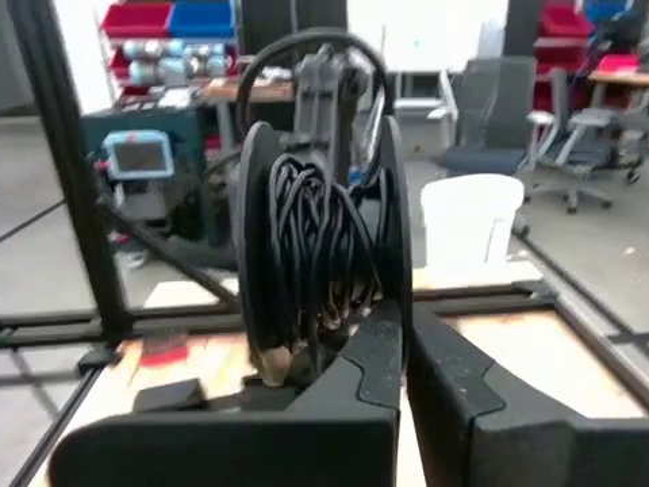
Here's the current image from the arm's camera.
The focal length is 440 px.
depth of the round black spool @ (x=319, y=250)
In m, please. Round it. Answer: 0.1 m.
Which is nearer to us in this shot, point (x=79, y=119) or point (x=609, y=227)? Answer: Point (x=79, y=119).
Which has the larger depth value, point (x=50, y=340) or point (x=46, y=229)? Answer: Point (x=46, y=229).
In terms of distance from the camera, by what margin does point (x=79, y=54) exceed point (x=507, y=356)? In m, please. Round it. Answer: 3.1 m.
Measure point (x=46, y=229) to the round black spool @ (x=319, y=250), straight line. In m, please. Round it. Answer: 3.6 m.
